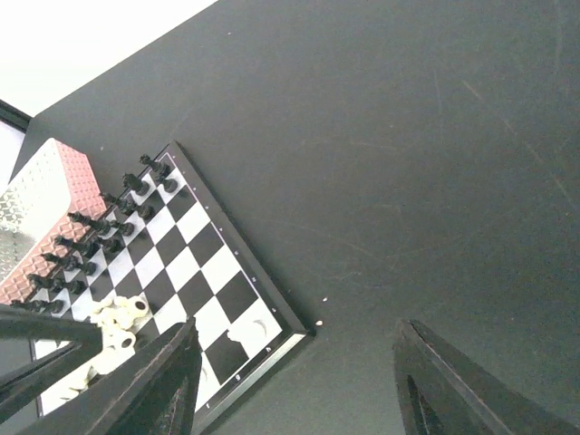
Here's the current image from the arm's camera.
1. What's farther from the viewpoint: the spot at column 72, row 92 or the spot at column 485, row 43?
spot at column 72, row 92
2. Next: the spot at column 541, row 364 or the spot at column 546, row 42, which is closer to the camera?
spot at column 541, row 364
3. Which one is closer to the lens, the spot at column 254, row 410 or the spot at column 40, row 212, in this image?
spot at column 254, row 410
